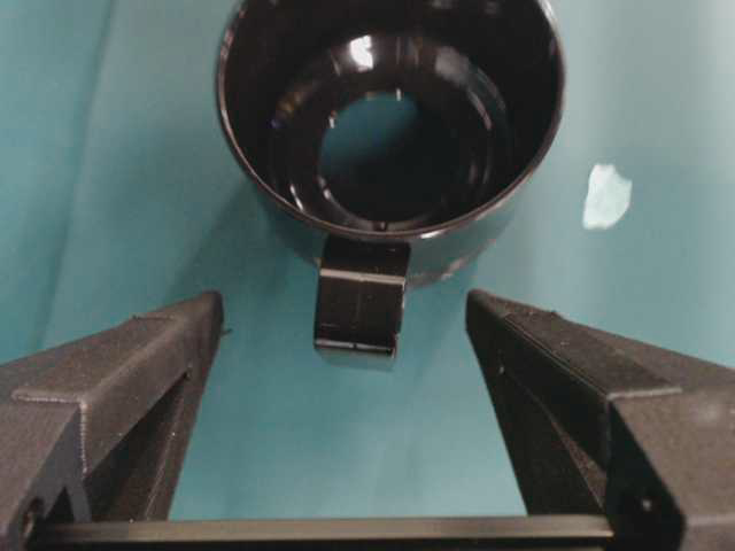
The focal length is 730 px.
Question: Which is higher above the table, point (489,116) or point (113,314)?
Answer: point (489,116)

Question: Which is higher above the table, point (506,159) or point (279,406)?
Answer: point (506,159)

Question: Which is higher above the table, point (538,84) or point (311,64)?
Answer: point (538,84)

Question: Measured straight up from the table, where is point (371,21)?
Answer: 0.029 metres

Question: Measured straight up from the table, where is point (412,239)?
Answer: 0.061 metres

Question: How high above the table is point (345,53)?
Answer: 0.022 metres

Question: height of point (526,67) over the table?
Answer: 0.042 metres

